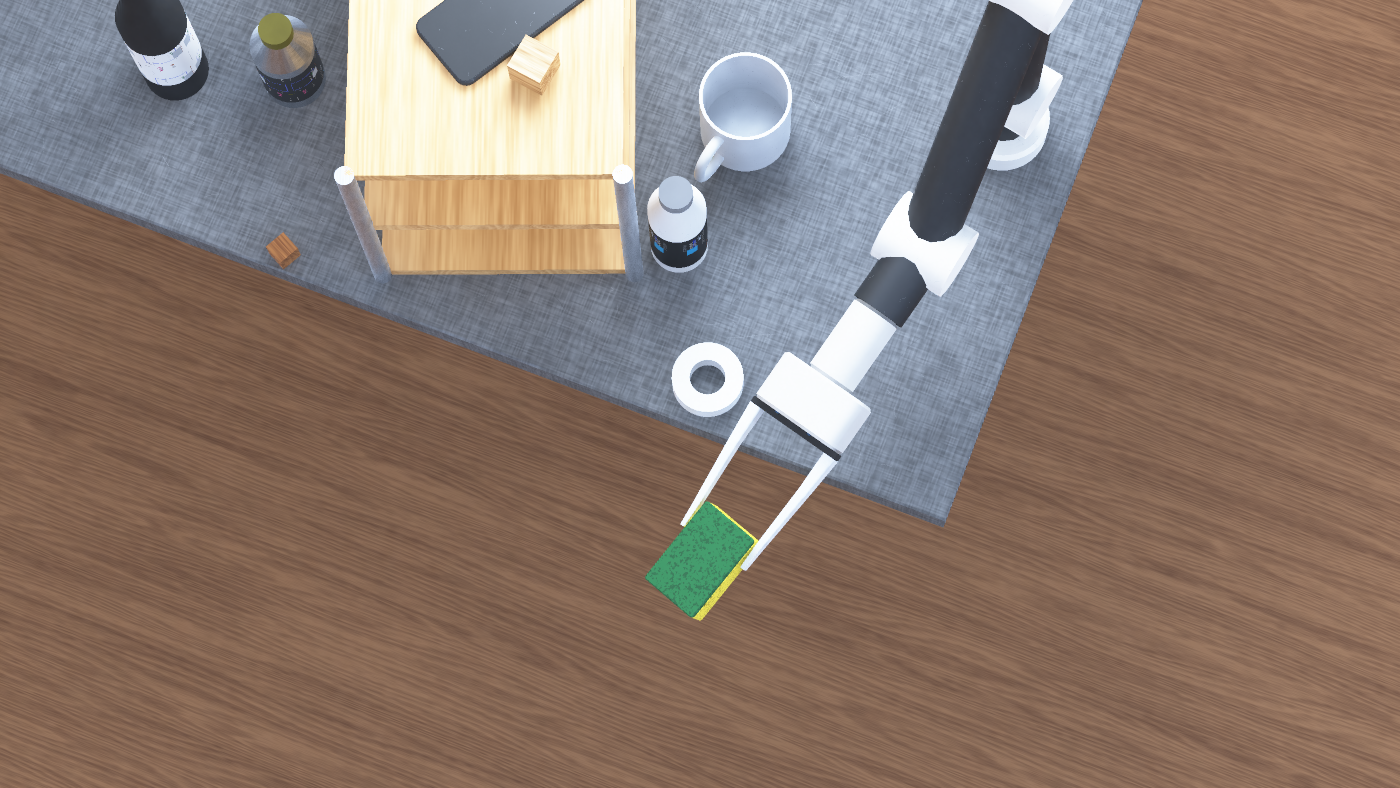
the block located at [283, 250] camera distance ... 280 cm
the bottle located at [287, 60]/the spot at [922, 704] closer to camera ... the bottle located at [287, 60]
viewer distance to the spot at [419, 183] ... 269 cm
